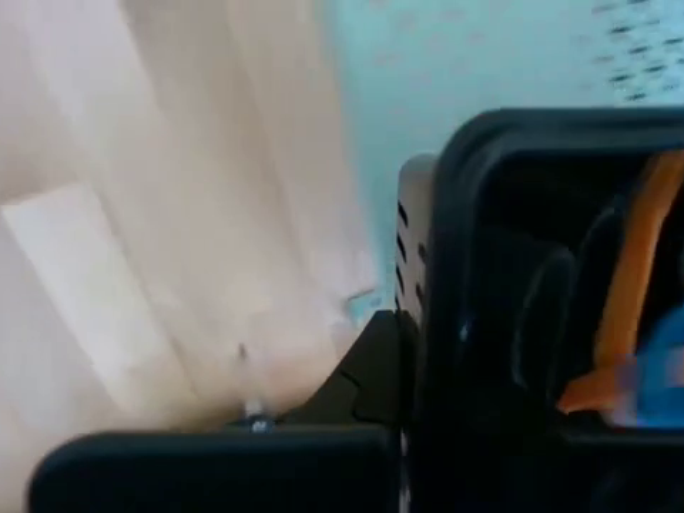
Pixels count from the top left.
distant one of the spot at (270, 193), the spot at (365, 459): the spot at (270, 193)
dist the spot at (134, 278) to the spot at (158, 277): 0.5 inches
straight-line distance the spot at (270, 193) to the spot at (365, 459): 9.8 inches
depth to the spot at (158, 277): 10.7 inches
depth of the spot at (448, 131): 11.6 inches
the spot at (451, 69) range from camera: 11.1 inches
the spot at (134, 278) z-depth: 10.6 inches
